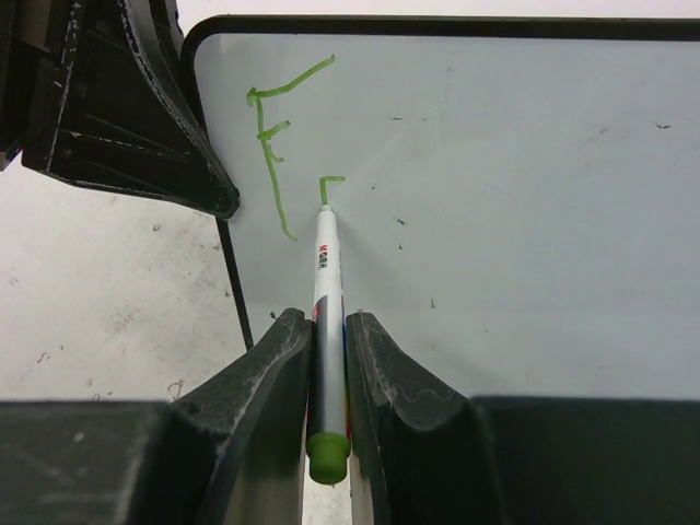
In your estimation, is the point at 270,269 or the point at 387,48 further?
the point at 270,269

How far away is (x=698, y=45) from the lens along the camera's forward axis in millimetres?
142

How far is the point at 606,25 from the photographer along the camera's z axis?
0.471ft

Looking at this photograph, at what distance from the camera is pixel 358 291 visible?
0.236 m

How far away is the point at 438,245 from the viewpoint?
0.208m

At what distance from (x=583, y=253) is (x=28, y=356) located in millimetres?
384

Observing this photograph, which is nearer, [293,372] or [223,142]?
[293,372]

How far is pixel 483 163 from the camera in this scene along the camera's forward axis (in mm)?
179

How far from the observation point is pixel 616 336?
0.218 m

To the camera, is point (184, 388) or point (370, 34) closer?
point (370, 34)

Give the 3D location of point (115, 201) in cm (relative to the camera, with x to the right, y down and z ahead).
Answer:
(-21.0, -5.4, 41.8)

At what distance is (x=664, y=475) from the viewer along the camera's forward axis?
0.030 meters

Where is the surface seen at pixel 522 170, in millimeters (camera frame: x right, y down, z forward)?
(64, -34, 178)

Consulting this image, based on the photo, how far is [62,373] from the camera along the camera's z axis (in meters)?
0.344

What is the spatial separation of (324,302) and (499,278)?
0.314ft

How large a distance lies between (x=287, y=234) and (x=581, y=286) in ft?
0.433

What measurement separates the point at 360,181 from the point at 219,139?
62mm

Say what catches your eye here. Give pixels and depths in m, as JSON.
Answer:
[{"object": "white marker", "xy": [326, 268], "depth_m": 0.171}, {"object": "short hooked stroke", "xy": [324, 191], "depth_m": 0.203}]
